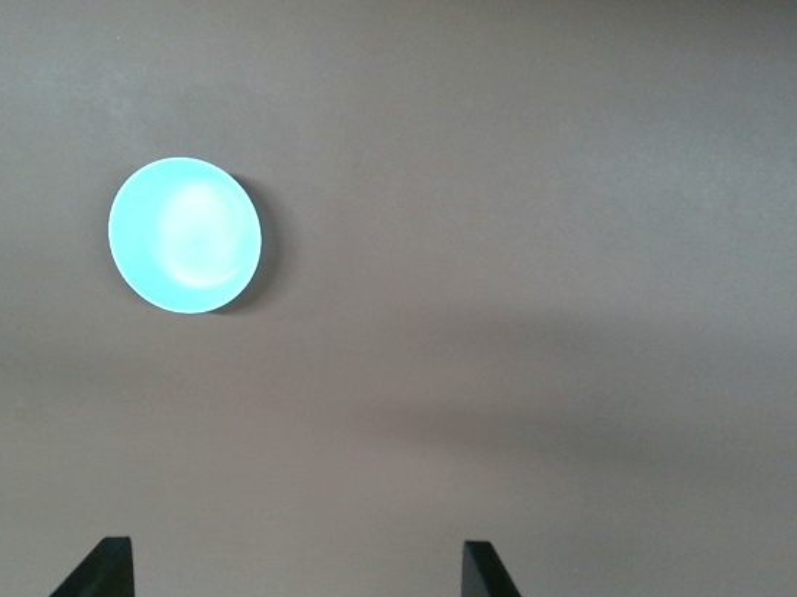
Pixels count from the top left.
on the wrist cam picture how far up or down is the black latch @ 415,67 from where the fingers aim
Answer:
I can't answer that: there isn't a black latch in the photo.
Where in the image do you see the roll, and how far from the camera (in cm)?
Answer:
I can't see the roll here.
At which pixel can you see a blue bowl, and how far away, in cm?
Answer:
187,234, 47.0 cm
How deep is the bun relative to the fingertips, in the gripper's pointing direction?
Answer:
The camera can't see the bun from here.
